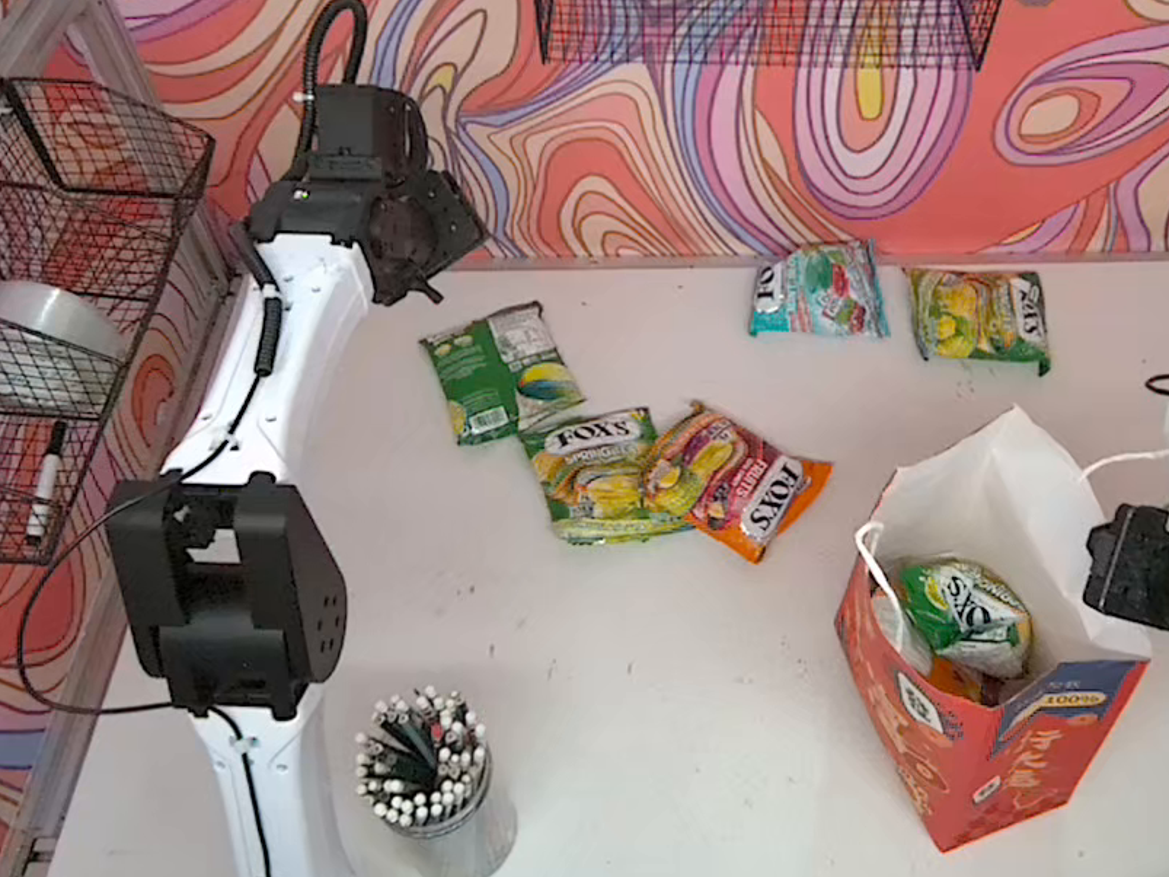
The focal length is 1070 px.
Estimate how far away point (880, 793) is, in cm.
85.6
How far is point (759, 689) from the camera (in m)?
0.91
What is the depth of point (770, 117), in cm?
114.4
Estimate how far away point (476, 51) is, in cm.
107.6
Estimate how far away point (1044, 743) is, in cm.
73.9
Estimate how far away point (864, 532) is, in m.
0.61
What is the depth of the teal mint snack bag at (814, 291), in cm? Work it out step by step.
Edge pixels: (746, 291), (882, 291)
Real span ≈ 15.6 cm
Span in the image = 882 - 746 = 136 px
Distance from the camera = focal length * real span / span in the image = 1070 * 15.6 / 136 = 122.7 cm
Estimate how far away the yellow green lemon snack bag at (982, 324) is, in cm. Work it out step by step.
Edge pixels: (913, 324), (1050, 324)
Real span ≈ 14.8 cm
Span in the image = 1050 - 913 = 137 px
Distance from the camera = focal length * real span / span in the image = 1070 * 14.8 / 137 = 115.6 cm
